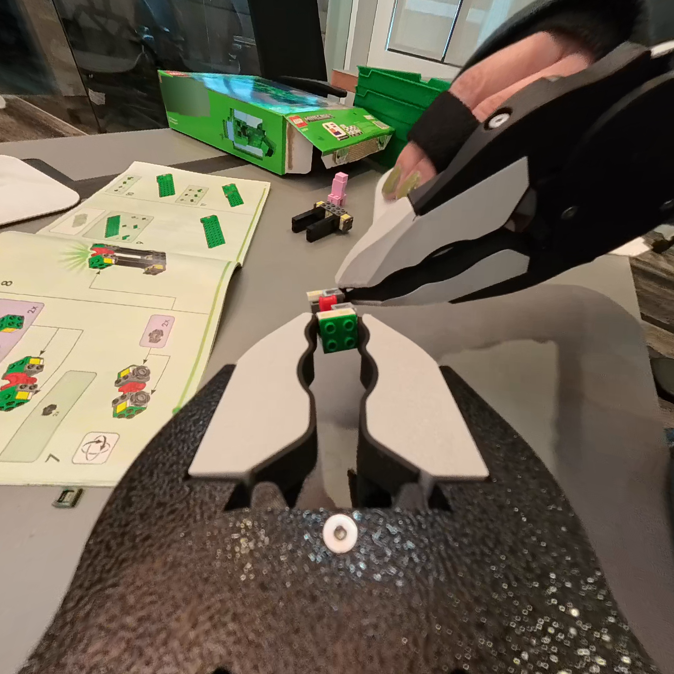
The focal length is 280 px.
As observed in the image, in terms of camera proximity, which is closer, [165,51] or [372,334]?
[372,334]

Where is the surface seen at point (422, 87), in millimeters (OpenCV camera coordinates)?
(134, -390, 442)

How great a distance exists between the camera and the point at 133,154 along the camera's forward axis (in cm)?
40.2

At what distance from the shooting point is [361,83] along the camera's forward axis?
510 mm

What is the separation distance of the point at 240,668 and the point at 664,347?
2265 mm

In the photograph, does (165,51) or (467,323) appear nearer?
(467,323)

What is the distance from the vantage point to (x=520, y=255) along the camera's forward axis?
13.3 cm

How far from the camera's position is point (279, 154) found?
0.411 metres

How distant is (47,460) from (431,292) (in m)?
0.211

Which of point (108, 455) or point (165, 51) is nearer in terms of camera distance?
point (108, 455)

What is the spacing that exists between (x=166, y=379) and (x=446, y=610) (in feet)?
0.609

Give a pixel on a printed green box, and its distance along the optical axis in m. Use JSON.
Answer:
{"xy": [233, 120], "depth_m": 0.420}

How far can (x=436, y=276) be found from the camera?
0.469 feet

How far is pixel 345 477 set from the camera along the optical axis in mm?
159

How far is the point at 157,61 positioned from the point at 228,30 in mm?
790

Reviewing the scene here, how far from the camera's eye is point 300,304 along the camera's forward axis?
0.249 metres

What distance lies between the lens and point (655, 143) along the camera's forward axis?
0.311 feet

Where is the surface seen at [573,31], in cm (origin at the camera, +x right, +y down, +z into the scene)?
(8.6, -11.2, 10.3)
